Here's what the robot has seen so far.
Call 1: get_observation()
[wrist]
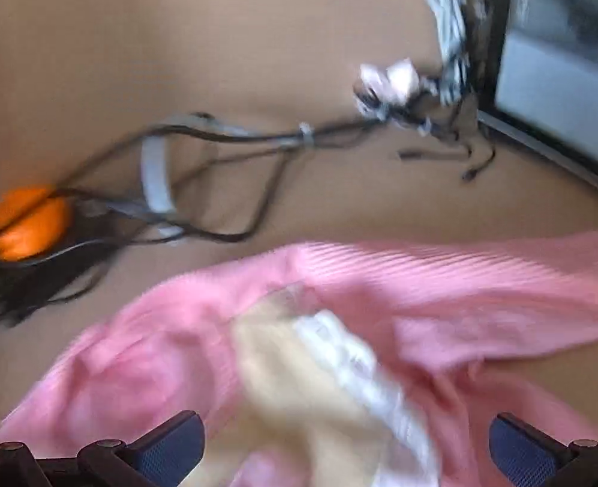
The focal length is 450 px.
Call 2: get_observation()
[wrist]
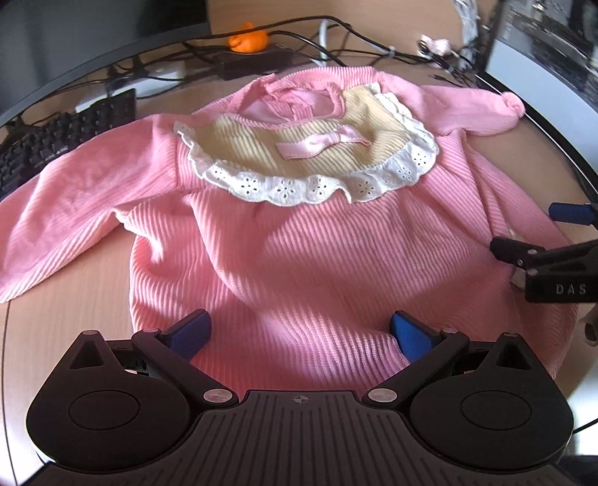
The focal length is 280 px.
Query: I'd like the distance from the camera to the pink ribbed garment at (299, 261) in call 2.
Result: 14.9 cm.
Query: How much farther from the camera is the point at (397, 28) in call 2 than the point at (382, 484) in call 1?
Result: 21.1 cm.
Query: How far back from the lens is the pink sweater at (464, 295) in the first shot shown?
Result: 24.6 cm.
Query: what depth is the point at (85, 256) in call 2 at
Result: 17.2 cm.
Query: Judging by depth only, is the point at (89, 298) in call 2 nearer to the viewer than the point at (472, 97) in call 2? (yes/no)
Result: Yes.
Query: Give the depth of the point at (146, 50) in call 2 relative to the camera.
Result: 21.9 cm.
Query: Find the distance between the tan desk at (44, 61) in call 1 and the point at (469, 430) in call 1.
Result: 36.6 cm.
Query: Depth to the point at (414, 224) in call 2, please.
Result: 17.6 cm.
